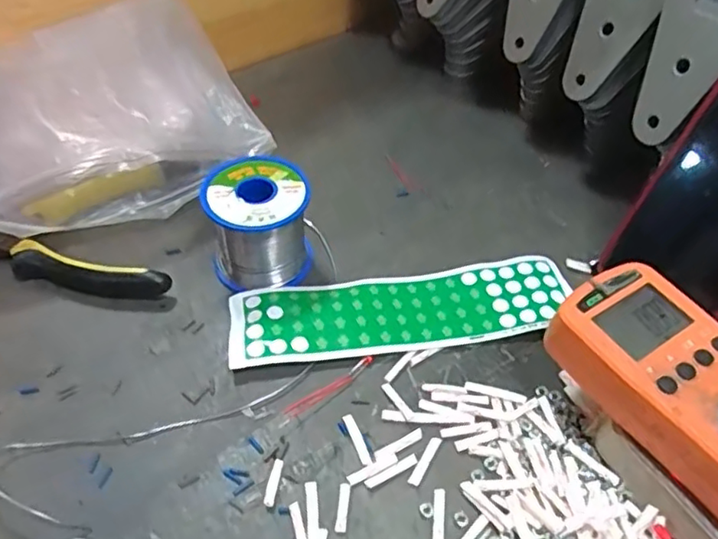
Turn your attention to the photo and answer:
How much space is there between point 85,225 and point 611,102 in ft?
1.289

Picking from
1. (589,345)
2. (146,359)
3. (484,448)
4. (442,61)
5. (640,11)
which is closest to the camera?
(589,345)

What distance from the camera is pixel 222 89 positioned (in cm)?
45.1

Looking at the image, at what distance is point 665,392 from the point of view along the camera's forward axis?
271 mm

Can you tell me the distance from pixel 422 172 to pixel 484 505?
266mm

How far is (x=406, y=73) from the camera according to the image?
583 mm

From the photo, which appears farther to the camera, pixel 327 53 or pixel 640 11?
pixel 327 53

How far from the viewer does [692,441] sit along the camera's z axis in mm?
261

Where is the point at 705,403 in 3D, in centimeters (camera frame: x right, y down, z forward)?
(15.3, 5.9, 26.9)

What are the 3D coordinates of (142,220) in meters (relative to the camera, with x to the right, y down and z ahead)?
(-0.153, -0.034, 0.429)

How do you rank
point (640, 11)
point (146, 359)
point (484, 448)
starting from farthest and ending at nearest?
point (640, 11) > point (146, 359) > point (484, 448)

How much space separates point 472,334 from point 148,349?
19.7 cm

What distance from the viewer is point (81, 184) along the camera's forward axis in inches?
16.51

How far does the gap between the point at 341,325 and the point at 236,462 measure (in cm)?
10.2

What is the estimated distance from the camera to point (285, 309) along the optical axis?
1.249 ft

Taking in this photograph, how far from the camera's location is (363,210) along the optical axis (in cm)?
45.5

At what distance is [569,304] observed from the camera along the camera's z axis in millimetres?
301

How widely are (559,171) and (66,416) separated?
395 mm

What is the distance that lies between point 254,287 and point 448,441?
0.157 metres

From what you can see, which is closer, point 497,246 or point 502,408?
point 502,408

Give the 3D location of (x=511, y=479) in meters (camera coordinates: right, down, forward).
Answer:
(0.078, 0.107, 0.310)

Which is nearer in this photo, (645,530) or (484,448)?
(645,530)

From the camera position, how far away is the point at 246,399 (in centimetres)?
34.6
